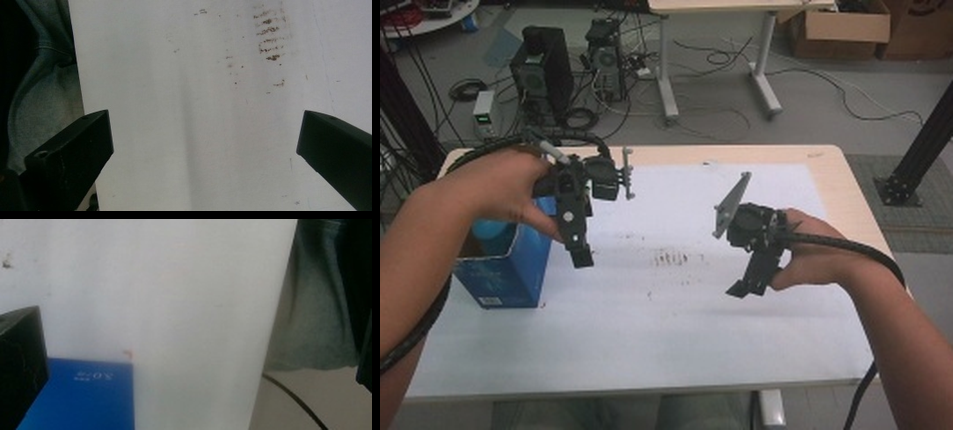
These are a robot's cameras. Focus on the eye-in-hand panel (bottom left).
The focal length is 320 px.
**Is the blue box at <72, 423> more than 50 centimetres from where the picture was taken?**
No

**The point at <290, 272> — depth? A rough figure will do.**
45 centimetres, roughly.

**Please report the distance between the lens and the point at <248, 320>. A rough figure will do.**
Somewhere near 32 centimetres.

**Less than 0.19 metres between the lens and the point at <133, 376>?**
No

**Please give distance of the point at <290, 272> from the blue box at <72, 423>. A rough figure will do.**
They're about 35 centimetres apart.

